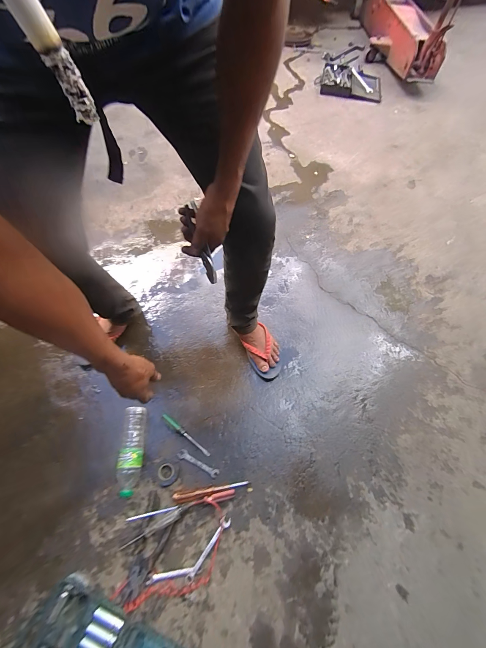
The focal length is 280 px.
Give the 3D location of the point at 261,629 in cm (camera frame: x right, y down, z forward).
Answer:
(4.1, 68.0, 63.1)

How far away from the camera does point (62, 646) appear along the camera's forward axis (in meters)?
0.58

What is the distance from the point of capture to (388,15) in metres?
1.80

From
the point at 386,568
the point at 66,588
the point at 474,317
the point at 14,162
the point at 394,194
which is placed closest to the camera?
the point at 14,162

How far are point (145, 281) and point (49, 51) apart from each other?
101.9 centimetres

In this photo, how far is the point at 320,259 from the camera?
44.73 inches

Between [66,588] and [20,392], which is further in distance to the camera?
[20,392]

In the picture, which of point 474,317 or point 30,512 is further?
point 474,317

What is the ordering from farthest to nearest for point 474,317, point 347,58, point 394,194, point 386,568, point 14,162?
point 347,58 → point 394,194 → point 474,317 → point 386,568 → point 14,162

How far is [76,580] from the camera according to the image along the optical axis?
25.21 inches

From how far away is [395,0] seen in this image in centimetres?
183.4

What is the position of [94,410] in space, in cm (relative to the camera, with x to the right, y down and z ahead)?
(-44.1, 25.8, 84.4)

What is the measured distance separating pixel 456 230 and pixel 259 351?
1070mm

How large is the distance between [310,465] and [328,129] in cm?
168.4

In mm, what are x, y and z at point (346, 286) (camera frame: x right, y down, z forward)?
(395, -145, 1083)

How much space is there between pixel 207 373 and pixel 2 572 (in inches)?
25.49

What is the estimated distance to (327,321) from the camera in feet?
3.31

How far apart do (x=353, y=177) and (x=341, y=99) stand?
0.70 meters

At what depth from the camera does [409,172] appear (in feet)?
4.44

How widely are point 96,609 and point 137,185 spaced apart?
1414 mm

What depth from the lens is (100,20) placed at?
24.9 centimetres

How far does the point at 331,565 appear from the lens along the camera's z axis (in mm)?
688

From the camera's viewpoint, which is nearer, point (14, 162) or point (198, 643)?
point (14, 162)
